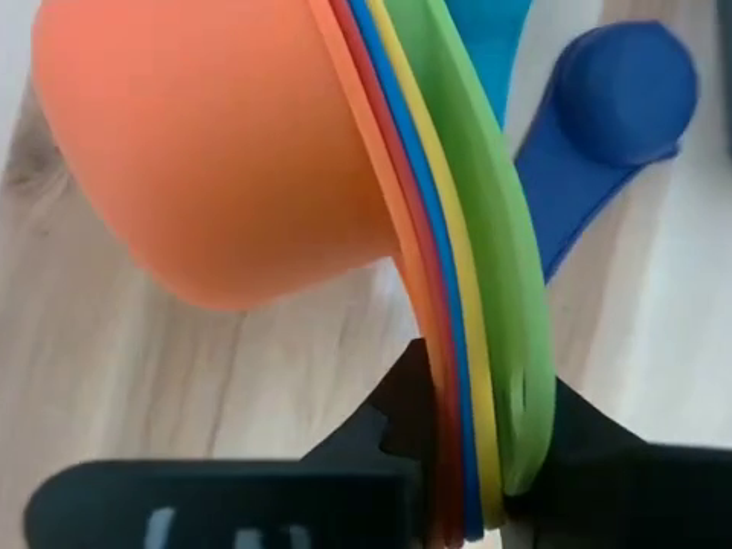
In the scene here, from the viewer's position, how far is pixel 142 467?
34 mm

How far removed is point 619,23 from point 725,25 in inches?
1.96

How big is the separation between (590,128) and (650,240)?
0.048 metres

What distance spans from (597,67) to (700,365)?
0.119 m

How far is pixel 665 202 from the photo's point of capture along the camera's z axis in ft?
0.583

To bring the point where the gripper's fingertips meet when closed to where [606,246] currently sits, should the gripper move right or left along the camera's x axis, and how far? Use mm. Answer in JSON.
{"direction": "right", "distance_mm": 70}

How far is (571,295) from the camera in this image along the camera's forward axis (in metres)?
0.171

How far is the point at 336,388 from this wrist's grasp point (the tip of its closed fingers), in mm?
60

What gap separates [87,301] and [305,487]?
13.8 cm

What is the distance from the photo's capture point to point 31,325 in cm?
14.5

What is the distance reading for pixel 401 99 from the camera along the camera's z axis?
0.212ft

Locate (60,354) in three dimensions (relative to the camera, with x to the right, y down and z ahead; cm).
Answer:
(-8.8, 2.3, 14.6)

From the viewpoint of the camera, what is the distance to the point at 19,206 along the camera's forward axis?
145 mm

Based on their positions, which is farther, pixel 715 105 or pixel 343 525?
pixel 715 105

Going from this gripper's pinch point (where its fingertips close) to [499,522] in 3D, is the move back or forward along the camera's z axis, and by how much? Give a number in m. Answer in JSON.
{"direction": "back", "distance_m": 0.036}

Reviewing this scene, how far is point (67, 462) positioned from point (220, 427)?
43 mm

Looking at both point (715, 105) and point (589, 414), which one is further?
point (715, 105)

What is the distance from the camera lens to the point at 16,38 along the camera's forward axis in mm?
145

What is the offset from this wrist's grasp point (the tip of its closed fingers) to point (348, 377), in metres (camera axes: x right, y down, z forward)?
(-0.024, 0.014, 0.051)

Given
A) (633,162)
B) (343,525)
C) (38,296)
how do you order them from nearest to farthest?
(343,525) < (38,296) < (633,162)

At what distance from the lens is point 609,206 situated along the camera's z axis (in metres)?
0.174

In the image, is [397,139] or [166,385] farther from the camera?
[166,385]

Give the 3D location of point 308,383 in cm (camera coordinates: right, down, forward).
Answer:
(-1.8, 3.5, 15.7)

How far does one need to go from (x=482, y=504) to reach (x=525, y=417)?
15mm

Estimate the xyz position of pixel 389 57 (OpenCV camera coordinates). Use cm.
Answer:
(0.3, -2.9, 6.4)

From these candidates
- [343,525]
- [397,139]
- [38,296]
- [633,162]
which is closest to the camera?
[343,525]

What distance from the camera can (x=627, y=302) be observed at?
0.174 m
